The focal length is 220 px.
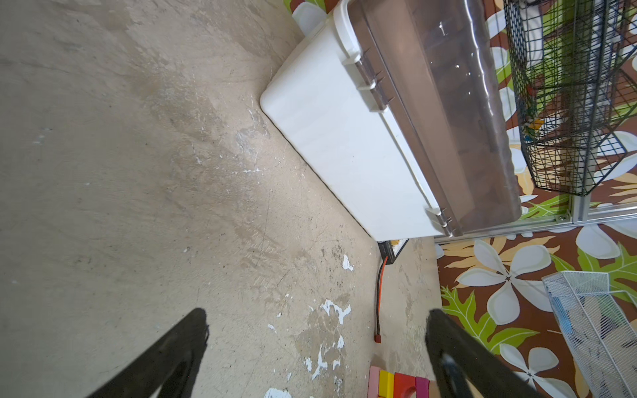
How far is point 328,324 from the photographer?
28.0 centimetres

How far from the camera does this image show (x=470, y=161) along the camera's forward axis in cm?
25.0

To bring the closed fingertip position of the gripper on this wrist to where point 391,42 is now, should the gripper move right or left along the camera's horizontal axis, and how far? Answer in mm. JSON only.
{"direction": "right", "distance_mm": 64}

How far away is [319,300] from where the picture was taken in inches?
10.93

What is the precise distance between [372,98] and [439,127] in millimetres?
78

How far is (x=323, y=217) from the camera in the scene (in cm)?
32.3

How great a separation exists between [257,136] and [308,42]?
0.354 feet

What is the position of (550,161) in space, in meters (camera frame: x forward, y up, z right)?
(0.525, 0.078, 0.550)

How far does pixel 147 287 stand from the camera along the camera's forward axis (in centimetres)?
15.1

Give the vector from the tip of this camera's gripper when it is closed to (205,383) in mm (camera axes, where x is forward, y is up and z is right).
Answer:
(70, -78, -82)

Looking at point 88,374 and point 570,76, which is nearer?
point 88,374

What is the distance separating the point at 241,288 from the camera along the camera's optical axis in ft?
0.665

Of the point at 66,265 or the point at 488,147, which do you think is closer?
the point at 66,265

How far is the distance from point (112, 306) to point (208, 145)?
5.21 inches

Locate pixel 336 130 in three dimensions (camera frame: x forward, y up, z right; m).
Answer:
(0.257, 0.071, 0.022)

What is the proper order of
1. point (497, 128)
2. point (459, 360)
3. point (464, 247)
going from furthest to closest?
1. point (464, 247)
2. point (497, 128)
3. point (459, 360)

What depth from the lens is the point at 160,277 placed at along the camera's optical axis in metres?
0.158

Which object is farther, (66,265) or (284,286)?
(284,286)

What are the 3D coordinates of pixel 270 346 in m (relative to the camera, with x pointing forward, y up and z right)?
(0.212, -0.133, -0.045)

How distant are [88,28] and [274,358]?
0.288 m

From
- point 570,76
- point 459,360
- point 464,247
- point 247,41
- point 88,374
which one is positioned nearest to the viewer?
point 459,360

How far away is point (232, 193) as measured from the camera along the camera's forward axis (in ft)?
0.714

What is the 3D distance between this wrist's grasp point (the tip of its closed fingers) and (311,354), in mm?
192

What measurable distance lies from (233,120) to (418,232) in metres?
0.307

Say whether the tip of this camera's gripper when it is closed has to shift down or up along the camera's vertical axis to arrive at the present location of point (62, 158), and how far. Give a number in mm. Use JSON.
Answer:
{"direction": "up", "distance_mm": 72}

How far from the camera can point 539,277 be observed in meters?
0.660

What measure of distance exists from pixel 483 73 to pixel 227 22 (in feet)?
0.909
